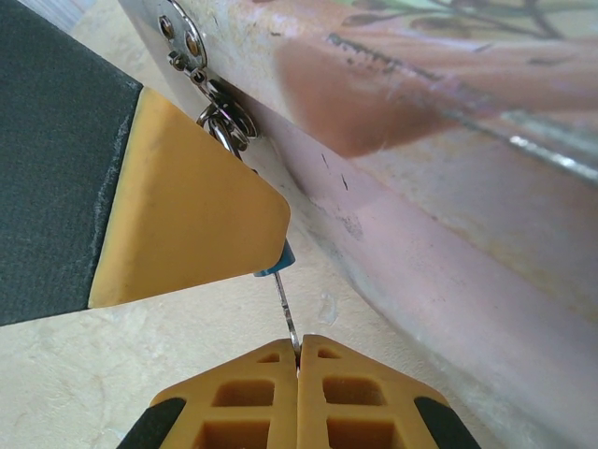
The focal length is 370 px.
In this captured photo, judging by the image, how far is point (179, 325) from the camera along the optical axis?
20.5 cm

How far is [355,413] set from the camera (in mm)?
60

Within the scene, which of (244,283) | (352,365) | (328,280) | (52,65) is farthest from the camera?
(244,283)

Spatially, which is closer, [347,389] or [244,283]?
[347,389]

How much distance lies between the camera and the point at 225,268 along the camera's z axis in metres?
0.072

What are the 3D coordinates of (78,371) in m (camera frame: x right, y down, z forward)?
(-0.136, 0.093, 0.227)

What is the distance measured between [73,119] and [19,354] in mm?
288

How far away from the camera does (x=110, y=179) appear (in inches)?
2.24

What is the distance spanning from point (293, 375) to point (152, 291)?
32 mm

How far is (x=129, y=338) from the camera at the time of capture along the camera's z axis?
0.718 ft

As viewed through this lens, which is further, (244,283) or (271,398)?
(244,283)

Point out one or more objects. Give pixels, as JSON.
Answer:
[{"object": "key", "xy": [287, 310]}]

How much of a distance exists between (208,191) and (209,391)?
3.6 centimetres

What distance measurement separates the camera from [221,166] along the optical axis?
0.068 metres

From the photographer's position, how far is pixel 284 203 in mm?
82

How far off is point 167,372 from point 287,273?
0.278ft

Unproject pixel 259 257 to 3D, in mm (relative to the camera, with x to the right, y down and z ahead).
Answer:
(-8, 8, 78)

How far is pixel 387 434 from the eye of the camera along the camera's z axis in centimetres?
6.1
